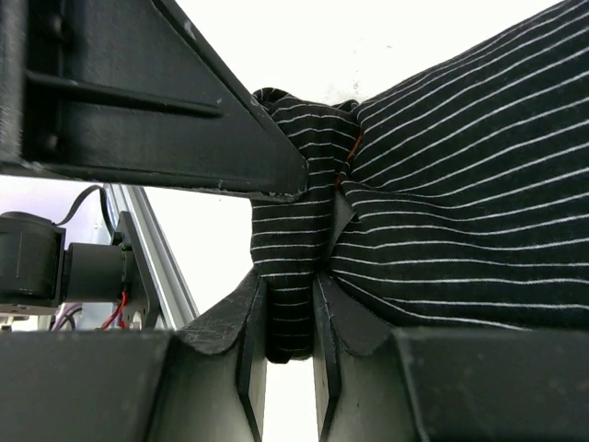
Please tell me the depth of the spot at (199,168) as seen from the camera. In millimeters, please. About 111 millimeters from the camera.
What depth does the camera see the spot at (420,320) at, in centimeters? Close to 10.5 centimeters.
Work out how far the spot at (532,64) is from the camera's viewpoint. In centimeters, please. 9.4 centimeters.
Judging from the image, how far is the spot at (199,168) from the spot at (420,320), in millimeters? It comes to 80 millimeters.
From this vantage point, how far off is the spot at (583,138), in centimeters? It's roughly 8.4 centimeters from the lens.
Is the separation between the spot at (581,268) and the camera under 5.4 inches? yes
